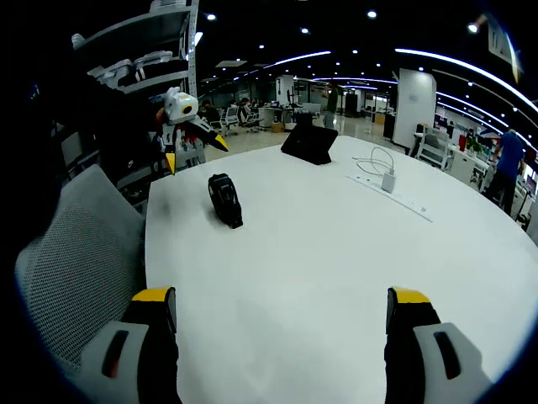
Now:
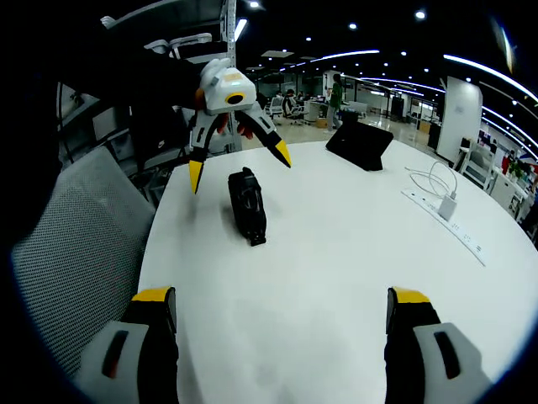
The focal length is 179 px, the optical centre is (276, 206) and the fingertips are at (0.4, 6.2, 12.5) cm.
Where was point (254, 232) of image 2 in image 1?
[233, 218]
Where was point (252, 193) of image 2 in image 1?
[229, 188]
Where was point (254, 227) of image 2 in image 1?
[232, 214]
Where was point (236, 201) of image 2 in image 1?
[216, 196]
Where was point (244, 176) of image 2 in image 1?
[220, 177]
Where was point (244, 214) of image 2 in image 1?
[224, 205]
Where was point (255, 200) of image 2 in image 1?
[232, 193]
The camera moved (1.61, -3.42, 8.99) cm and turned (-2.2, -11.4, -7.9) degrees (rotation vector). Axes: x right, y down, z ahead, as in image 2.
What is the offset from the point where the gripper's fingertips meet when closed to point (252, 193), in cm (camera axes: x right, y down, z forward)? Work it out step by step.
Match in image 1: (229, 188)
Lens distortion: too large to triangulate
Depth by eye ≈ 25.0 cm
Right of the camera = (x - centre x) × depth / focal length = (252 - 276) × 25.0 / 179 = -3.4 cm
Down from the camera = (y - centre y) × depth / focal length = (193 - 206) × 25.0 / 179 = -1.8 cm
From the fingertips = (right, down, depth) - fingertips = (-3.4, -1.8, 25.0) - (0.4, 6.2, 12.5) = (-3.8, -8.0, 12.5) cm
If I closed now, would that point be between the fingertips? no
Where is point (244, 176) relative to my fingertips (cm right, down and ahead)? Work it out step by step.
Match in image 1: (220, 177)
Lens distortion: too large to triangulate
Depth by eye ≈ 25.9 cm
Right of the camera ≈ -4.8 cm
Down from the camera ≈ -4.5 cm
From the fingertips = (right, down, depth) - fingertips = (-4.8, -4.5, 25.9) - (0.4, 6.2, 12.5) = (-5.2, -10.7, 13.4) cm
If I closed now, would that point be between the fingertips? no
